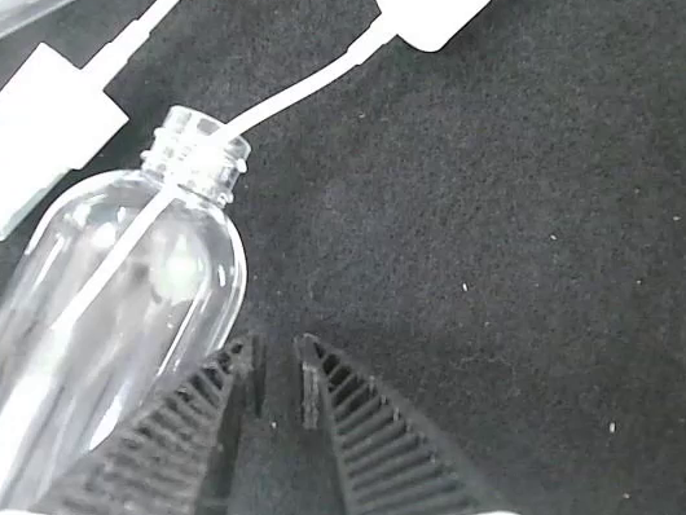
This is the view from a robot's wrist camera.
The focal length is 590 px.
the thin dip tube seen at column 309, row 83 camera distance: 0.14 meters
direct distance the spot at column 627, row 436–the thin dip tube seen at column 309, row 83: 0.11 meters
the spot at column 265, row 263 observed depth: 0.13 meters
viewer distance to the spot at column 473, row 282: 0.13 meters
